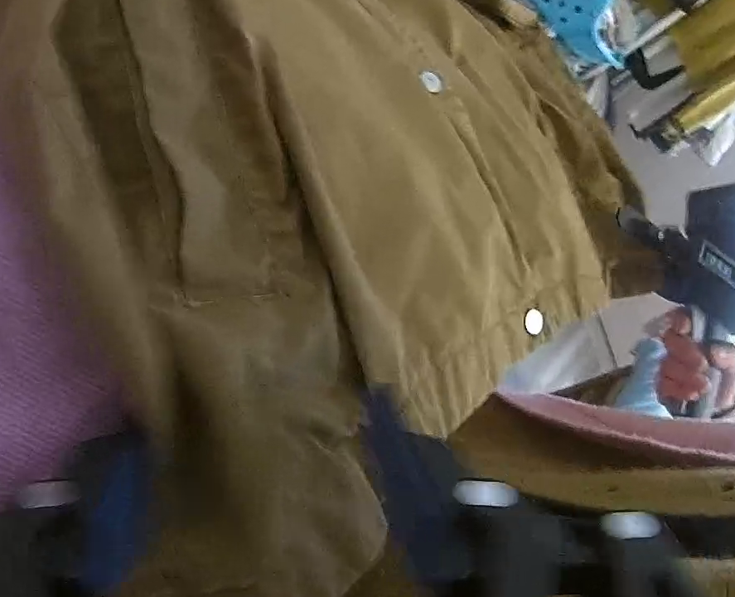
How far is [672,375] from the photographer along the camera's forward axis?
1.233 ft

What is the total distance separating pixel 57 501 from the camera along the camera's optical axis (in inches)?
2.76

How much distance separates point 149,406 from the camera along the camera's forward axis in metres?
0.10

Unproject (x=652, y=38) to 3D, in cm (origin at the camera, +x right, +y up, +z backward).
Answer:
(73.0, 60.4, -99.9)

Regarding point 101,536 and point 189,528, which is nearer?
point 101,536

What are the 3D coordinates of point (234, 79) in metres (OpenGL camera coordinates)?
(-0.040, 0.069, -0.146)

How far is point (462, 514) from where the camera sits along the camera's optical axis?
81 mm

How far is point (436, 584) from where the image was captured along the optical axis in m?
0.07

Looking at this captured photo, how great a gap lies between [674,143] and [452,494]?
132.8 cm

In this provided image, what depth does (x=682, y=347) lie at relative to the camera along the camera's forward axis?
0.37m

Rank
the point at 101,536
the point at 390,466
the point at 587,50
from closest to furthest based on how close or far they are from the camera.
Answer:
the point at 101,536 < the point at 390,466 < the point at 587,50

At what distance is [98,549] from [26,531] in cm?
1.2

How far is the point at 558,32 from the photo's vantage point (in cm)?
85.5

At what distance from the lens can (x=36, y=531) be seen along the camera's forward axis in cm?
6.2

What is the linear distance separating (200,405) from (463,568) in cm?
7.0

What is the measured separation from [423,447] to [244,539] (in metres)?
0.05

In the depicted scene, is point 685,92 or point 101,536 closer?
point 101,536

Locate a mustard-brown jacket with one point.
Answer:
(307, 65)
